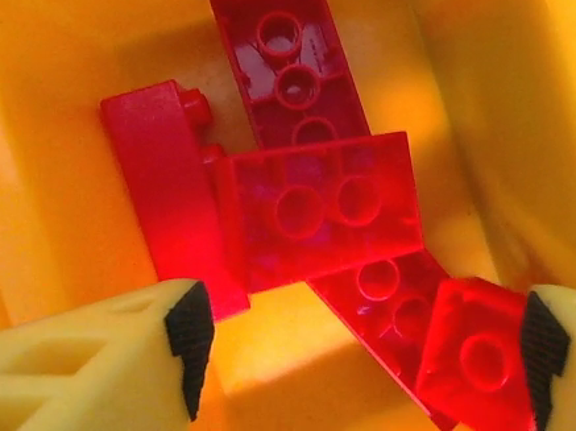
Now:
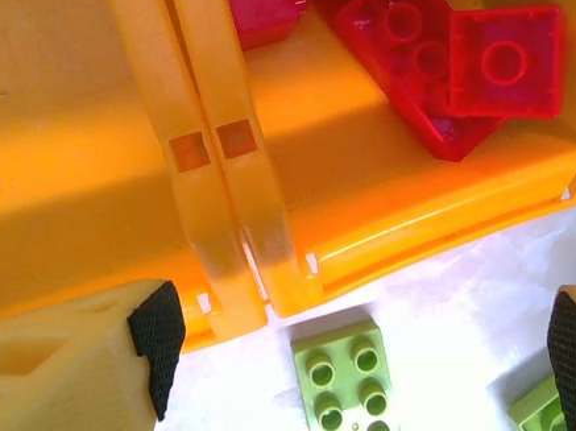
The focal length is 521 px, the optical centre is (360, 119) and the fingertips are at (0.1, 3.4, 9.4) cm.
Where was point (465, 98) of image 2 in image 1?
[437, 389]
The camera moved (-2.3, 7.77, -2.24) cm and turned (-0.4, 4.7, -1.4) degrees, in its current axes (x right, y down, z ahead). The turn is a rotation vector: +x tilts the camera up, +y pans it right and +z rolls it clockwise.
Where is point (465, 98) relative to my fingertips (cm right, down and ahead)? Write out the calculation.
Same point in image 1: (437, 389)
Lens distortion: small
With the camera's turn undone = (437, 389) rotated by (0.4, -4.7, 1.4) degrees = (387, 383)
Disparity in y = 383 - 98 = 285 px
Pixels from centre = 383 - 119 = 264 px
Depth = (focal length × move down - pixels from centre × move ahead) / disparity = (521 × 7.77 - 264 × (-2.24)) / 285 = (4048.17 - (-591.36)) / 285 = 4639.53 / 285 = 16.3 cm
Right of the camera = (x - centre x) × depth / focal length = (465 - 360) × 16.3 / 521 = 3.3 cm
Down from the camera = (y - centre y) × depth / focal length = (98 - 119) × 16.3 / 521 = -0.7 cm
Offset = (right, down, depth) - fingertips = (3.3, -0.7, 16.3) - (0.1, 3.4, 9.4) = (3.2, -4.1, 6.9) cm
Between the fingers? no
